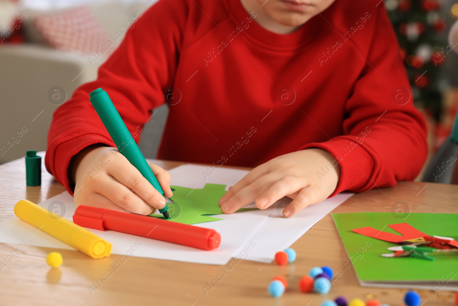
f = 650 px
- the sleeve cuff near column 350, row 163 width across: 69 mm
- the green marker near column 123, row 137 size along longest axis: 143 mm
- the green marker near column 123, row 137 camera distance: 632 mm
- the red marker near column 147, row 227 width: 17 mm
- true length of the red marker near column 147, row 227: 130 mm
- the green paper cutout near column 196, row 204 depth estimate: 665 mm
